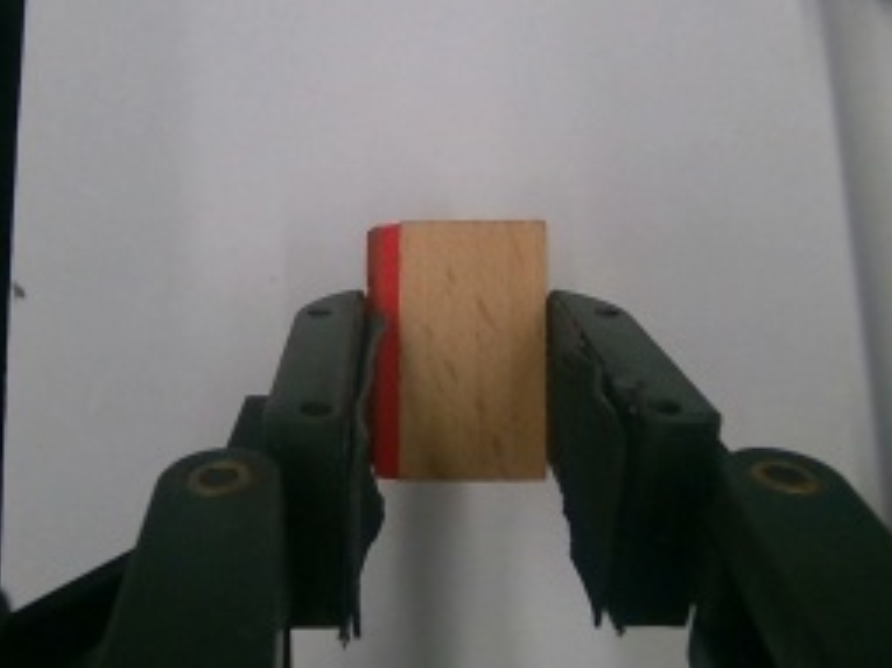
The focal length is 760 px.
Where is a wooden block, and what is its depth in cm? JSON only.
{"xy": [459, 351], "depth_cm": 9.4}
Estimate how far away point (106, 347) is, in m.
0.142
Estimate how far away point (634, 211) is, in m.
0.142
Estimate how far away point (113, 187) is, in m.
0.146
